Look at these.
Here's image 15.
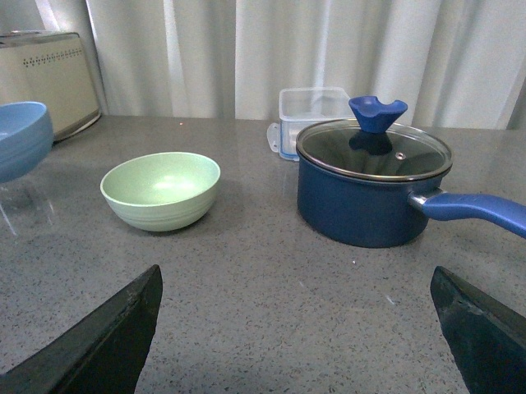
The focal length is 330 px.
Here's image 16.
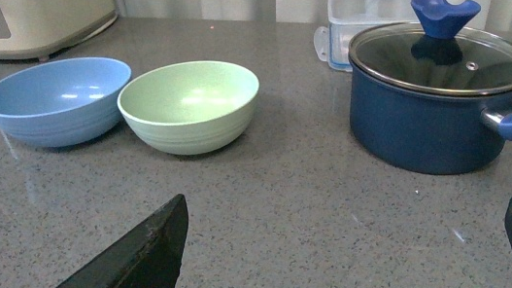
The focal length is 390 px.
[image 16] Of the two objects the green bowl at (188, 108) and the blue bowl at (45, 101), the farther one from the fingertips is the blue bowl.
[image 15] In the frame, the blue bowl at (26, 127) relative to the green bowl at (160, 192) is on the left.
